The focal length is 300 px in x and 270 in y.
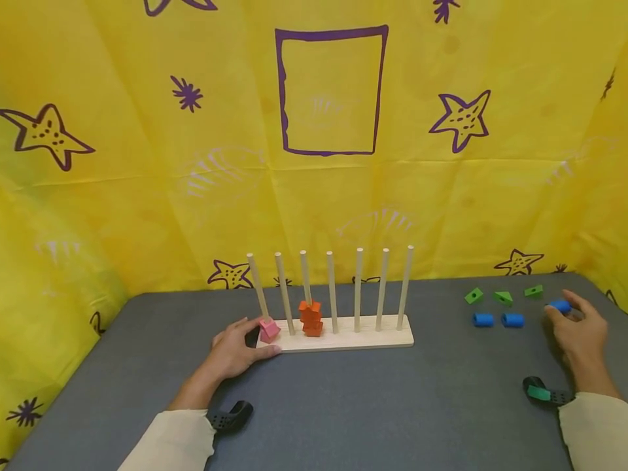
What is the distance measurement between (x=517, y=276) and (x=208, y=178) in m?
0.687

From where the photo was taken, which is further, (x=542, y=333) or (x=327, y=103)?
(x=542, y=333)

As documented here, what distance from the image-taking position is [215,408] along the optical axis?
18.42 inches

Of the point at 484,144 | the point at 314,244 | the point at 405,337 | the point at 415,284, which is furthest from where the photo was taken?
the point at 415,284

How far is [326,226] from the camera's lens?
571 mm

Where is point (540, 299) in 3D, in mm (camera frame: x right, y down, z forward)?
(469, 149, 587)

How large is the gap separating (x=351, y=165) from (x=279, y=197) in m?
0.141

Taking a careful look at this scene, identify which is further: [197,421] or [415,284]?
[415,284]

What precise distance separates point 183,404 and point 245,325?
150 millimetres

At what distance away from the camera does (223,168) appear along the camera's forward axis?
523mm

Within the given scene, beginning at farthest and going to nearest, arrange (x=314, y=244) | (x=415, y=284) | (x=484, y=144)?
(x=415, y=284) → (x=314, y=244) → (x=484, y=144)

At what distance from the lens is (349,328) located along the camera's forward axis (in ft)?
1.830

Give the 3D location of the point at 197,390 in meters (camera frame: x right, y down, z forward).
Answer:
(-0.155, 0.232, 0.429)

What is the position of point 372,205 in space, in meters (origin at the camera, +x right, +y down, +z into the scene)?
(0.106, -0.061, 0.540)

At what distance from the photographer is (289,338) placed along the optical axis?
554mm

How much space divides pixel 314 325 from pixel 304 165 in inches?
12.01

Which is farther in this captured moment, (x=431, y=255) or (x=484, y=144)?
(x=431, y=255)

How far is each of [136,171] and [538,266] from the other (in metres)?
0.827

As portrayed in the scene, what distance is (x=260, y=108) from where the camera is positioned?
18.45 inches

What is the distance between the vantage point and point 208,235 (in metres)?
0.607

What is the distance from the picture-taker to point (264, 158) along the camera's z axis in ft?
1.682

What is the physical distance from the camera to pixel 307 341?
0.546m

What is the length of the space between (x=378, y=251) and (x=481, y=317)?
9.42 inches
